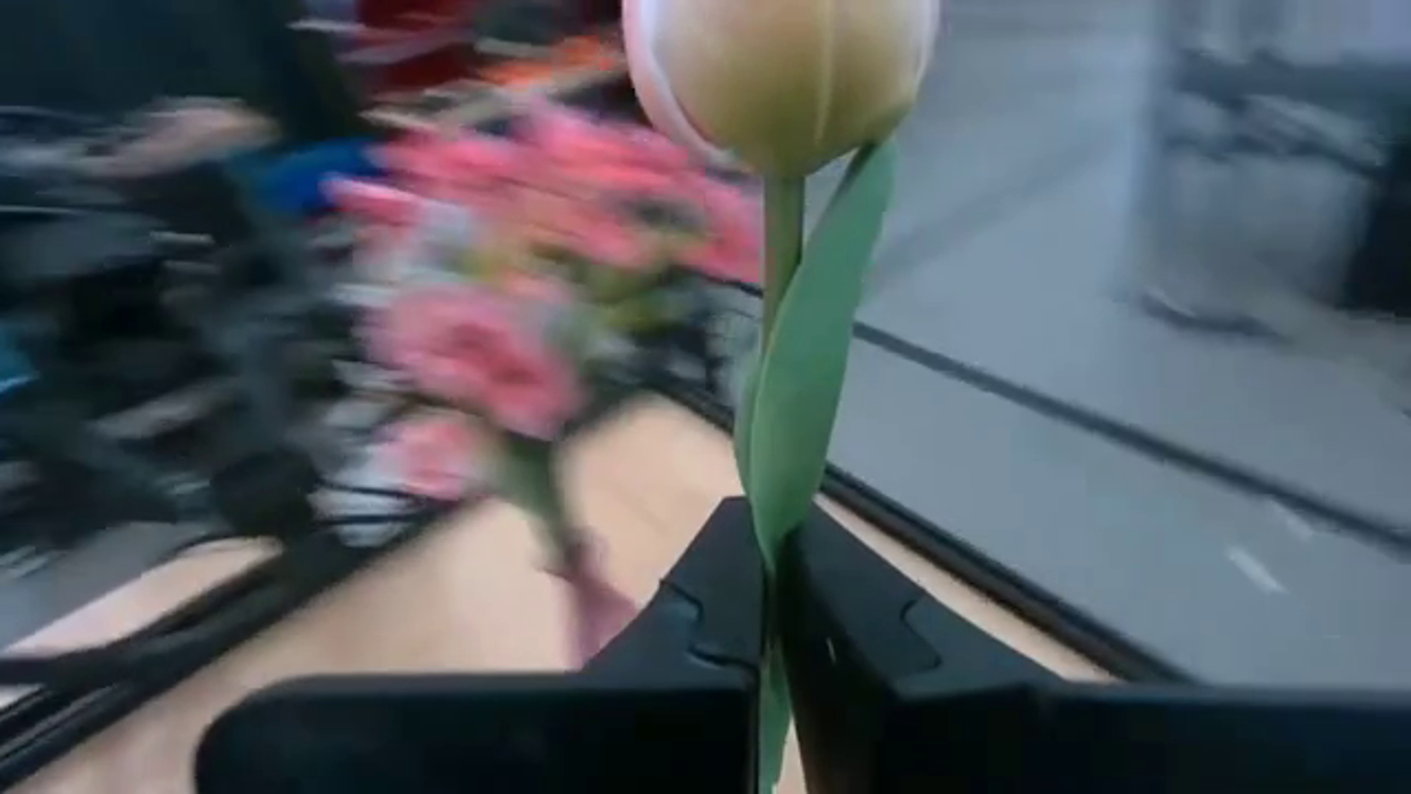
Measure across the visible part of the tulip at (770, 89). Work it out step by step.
Physical size ~ 3.4 cm
Endpoints: (636, 89), (918, 89)
Apparent size = 918 - 636 = 282 px
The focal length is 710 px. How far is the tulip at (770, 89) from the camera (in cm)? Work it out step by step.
Depth = focal length * physical size / apparent size = 710 * 3.4 / 282 = 8.6 cm
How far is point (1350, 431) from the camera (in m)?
1.60
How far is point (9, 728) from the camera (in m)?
0.55
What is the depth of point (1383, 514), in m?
1.43
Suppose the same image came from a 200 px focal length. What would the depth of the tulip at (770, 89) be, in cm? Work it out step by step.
Depth = focal length * physical size / apparent size = 200 * 3.4 / 282 = 2.4 cm
